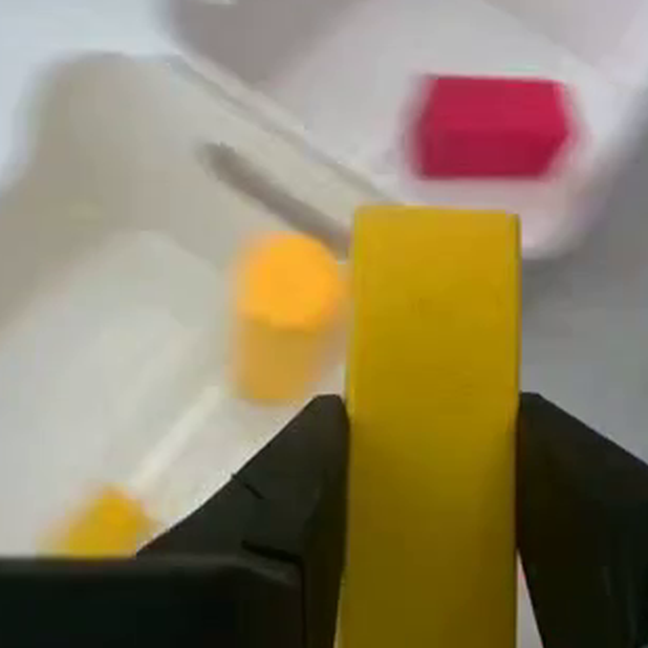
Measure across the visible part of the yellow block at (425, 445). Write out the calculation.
Actual size: about 2.2 cm
Endpoints: (352, 445), (513, 447)
Size in the image = sqrt((513 - 352)^2 + (447 - 445)^2) = 161 px
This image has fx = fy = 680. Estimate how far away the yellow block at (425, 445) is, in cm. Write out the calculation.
Depth = focal length * actual size / size in the image = 680 * 2.2 / 161 = 9.3 cm
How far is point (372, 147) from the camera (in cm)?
28.5
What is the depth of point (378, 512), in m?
0.093
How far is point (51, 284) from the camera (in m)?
0.234
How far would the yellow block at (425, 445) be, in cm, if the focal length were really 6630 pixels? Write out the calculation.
Depth = focal length * actual size / size in the image = 6630 * 2.2 / 161 = 90.6 cm
